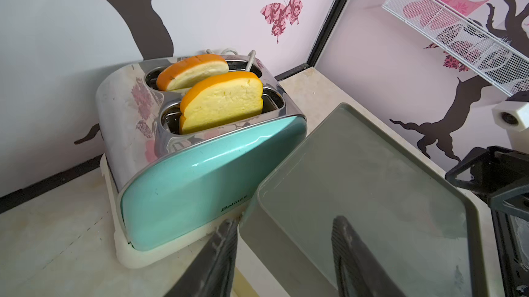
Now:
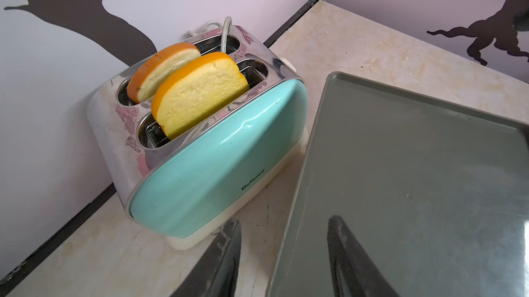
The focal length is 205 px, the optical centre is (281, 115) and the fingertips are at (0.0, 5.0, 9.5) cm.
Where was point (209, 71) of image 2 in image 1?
[243, 85]
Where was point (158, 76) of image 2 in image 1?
[192, 74]
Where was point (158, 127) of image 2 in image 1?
[174, 119]
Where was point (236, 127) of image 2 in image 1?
[252, 139]
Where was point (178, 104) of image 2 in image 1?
[208, 103]
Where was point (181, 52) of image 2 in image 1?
[217, 62]
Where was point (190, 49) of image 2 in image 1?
[223, 63]
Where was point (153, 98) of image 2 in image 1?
[188, 90]
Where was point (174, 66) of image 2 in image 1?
[207, 71]
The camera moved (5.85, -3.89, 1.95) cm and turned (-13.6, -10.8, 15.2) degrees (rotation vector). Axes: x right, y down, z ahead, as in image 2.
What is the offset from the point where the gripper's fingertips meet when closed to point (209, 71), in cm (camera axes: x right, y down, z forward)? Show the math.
Same point in image 1: (243, 85)
Lens distortion: small
With the camera's turn undone = (243, 85) rotated by (13.6, 10.8, -15.2) degrees = (267, 41)
Parallax in x = 267 - 209 = 58 px
Pixels from centre = 267 - 281 = -14 px
Depth = (focal length × move right - pixels from centre × move ahead) / parallax = (205 × 5.85 - (-14) × 1.95) / 58 = (1199.25 - (-27.3)) / 58 = 1226.55 / 58 = 21.1 cm
Right of the camera ≈ -7.5 cm
Down from the camera ≈ -4.3 cm
From the fingertips = (right, down, depth) - fingertips = (-7.5, -4.3, 21.1) - (0.0, 5.0, 9.5) = (-7.5, -9.3, 11.6) cm
Is that point where the fingertips would close? no
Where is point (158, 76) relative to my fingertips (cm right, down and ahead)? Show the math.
Same point in image 1: (192, 74)
Lens distortion: small
With the camera's turn undone = (192, 74) rotated by (13.6, 10.8, -15.2) degrees = (217, 46)
Parallax in x = 217 - 158 = 59 px
Pixels from centre = 217 - 281 = -64 px
Depth = (focal length × move right - pixels from centre × move ahead) / parallax = (205 × 5.85 - (-64) × 1.95) / 59 = (1199.25 - (-124.8)) / 59 = 1324.05 / 59 = 22.4 cm
Right of the camera ≈ -13.5 cm
Down from the camera ≈ -4.0 cm
From the fingertips = (right, down, depth) - fingertips = (-13.5, -4.0, 22.4) - (0.0, 5.0, 9.5) = (-13.5, -9.0, 12.9) cm
Is that point where the fingertips would close? no
